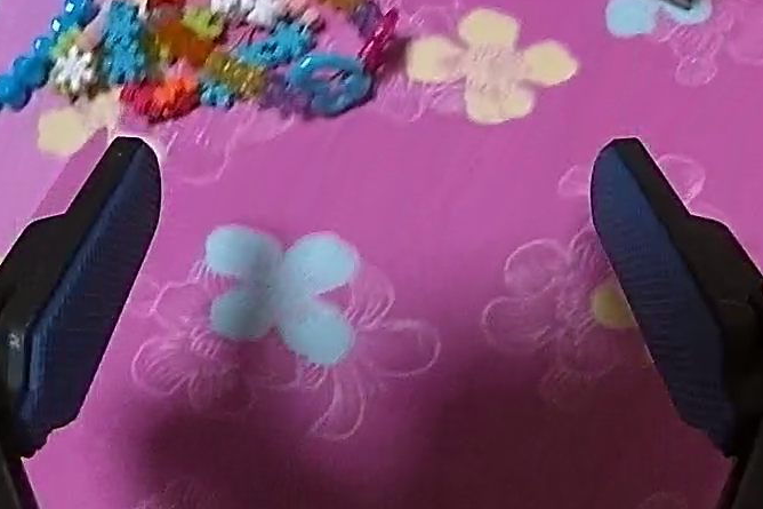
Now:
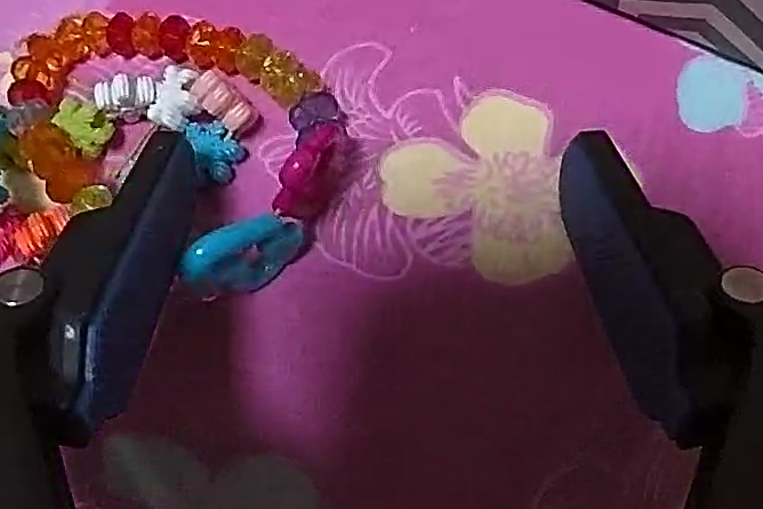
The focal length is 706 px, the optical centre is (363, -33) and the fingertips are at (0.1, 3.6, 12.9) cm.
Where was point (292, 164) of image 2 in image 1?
[350, 45]
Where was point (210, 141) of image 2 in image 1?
[291, 33]
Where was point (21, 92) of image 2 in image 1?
[155, 3]
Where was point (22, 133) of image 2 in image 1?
[157, 30]
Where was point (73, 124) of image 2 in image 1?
[195, 23]
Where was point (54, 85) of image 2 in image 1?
[178, 0]
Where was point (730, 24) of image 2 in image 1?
out of view
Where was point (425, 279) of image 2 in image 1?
[433, 121]
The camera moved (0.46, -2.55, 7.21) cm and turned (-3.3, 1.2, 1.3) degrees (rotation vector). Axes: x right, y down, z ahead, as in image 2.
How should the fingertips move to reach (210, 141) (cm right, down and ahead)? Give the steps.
Match in image 1: (291, 33)
Lens distortion: small
With the camera's turn undone = (291, 33) rotated by (3.3, -1.2, -1.3) degrees = (277, -6)
Parallax in y = -6 - 141 = -147 px
Pixels from centre = -6 - (-33) = 27 px
Depth = (focal length · move down - pixels from centre · move ahead) / parallax = (706 · (-2.55) - 27 · 7.21) / (-147) = (-1800.3 - 194.67) / (-147) = -1994.97 / (-147) = 13.6 cm
Right of the camera ≈ -3.1 cm
Down from the camera ≈ 3.5 cm
Offset = (right, down, depth) - fingertips = (-3.1, 3.5, 13.6) - (0.1, 3.6, 12.9) = (-3.2, -0.1, 0.7) cm
Between the fingers? maybe
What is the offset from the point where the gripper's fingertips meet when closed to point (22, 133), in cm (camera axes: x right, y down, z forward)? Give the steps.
Match in image 1: (157, 30)
Lens distortion: too large to triangulate
Depth by eye ≈ 12.6 cm
Right of the camera ≈ -6.8 cm
Down from the camera ≈ 3.3 cm
Offset = (right, down, depth) - fingertips = (-6.8, 3.3, 12.6) - (0.1, 3.6, 12.9) = (-6.9, -0.3, -0.3) cm
Between the fingers? no
